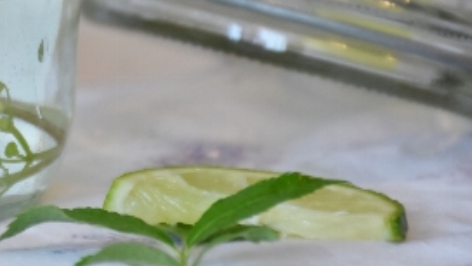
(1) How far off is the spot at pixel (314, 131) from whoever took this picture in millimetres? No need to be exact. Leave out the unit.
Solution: 443
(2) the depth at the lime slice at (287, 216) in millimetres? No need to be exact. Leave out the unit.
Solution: 366
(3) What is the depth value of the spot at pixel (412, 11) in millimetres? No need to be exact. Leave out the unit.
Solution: 409
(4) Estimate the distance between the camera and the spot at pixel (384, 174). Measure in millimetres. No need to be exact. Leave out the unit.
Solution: 411
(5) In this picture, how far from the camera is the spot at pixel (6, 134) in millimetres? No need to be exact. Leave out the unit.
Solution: 359
